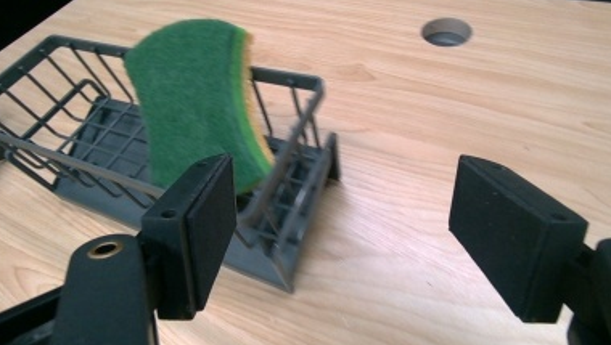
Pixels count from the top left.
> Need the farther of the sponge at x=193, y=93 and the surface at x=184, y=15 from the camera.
Looks like the surface at x=184, y=15.
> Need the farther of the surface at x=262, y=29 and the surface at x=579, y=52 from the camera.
Looks like the surface at x=262, y=29.
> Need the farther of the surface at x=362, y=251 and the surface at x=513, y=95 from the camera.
Looks like the surface at x=513, y=95.
